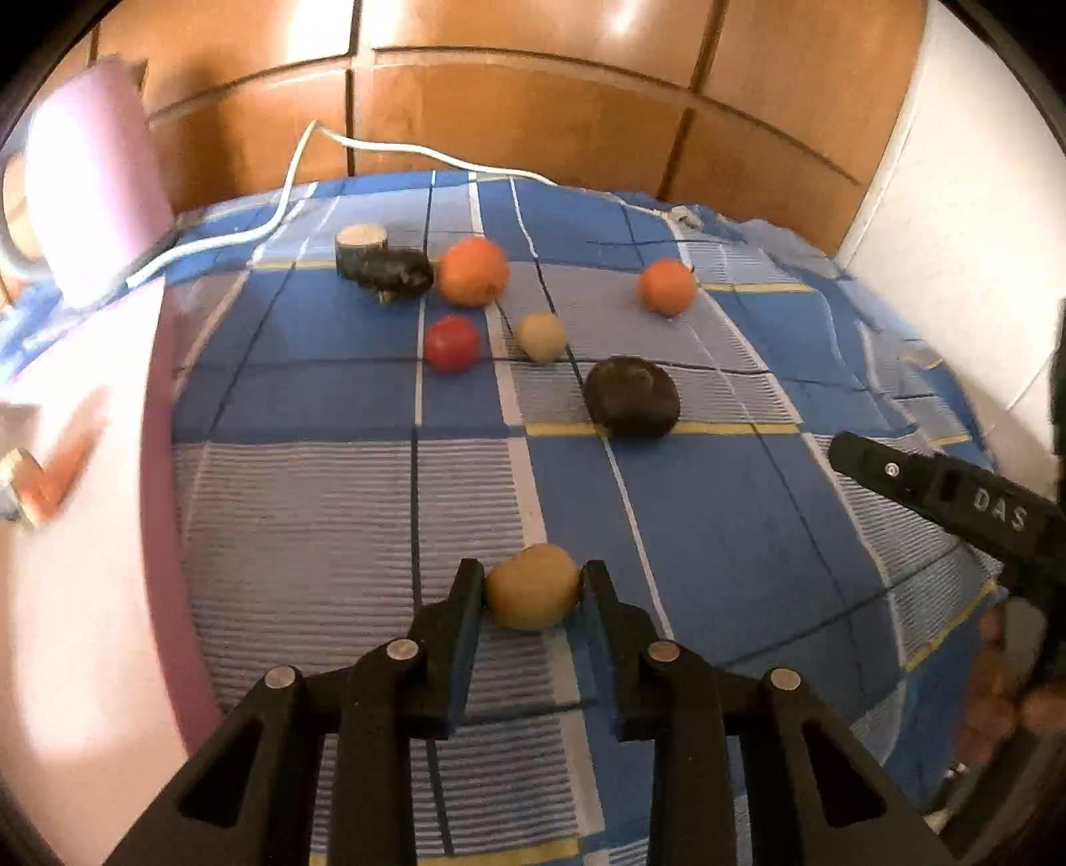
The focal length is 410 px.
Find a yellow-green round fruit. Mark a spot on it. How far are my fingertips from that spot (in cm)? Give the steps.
Where the fingertips would meet: pixel (528, 570), depth ≈ 13.1 cm
Yellow-green round fruit: pixel (531, 590), depth ≈ 10.4 cm
Ahead = object depth − fingertip depth = 10.4 − 13.1 = -2.7 cm
Right of the fingertips ≈ 0.1 cm
Down from the fingertips ≈ -0.2 cm
Straight-line distance = √(ahead² + right² + down²) = √((-2.7)² + 0.1² + (-0.2)²) = 2.7 cm
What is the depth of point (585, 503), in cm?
15.2
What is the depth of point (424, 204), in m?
0.306
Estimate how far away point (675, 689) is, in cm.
6.1
